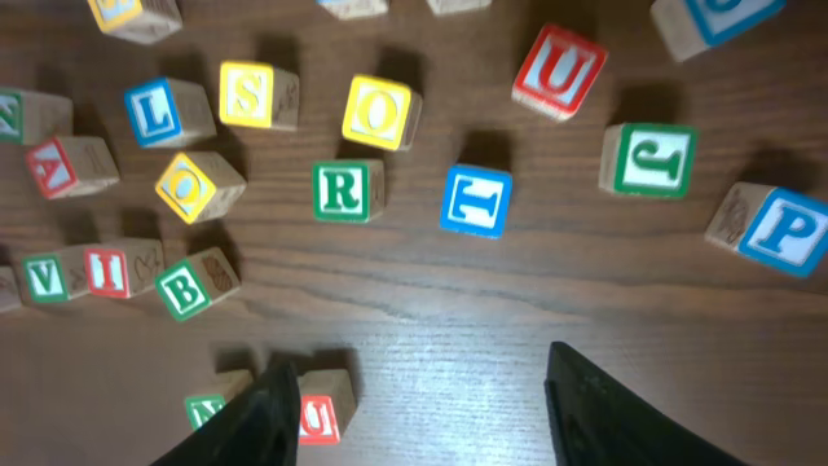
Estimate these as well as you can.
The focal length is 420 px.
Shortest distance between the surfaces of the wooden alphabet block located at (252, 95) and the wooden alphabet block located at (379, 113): 0.04 m
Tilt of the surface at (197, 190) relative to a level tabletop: 1 degree
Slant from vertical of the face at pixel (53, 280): 90 degrees
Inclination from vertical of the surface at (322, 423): 86 degrees
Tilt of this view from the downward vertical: 16 degrees
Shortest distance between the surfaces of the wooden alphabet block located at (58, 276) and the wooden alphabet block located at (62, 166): 0.03 m
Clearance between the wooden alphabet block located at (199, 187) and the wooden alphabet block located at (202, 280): 0.02 m
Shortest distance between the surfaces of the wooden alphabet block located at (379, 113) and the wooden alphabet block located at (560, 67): 0.04 m
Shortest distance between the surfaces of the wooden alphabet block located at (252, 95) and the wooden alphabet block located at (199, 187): 0.03 m
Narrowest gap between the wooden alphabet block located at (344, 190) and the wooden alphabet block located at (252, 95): 0.03 m
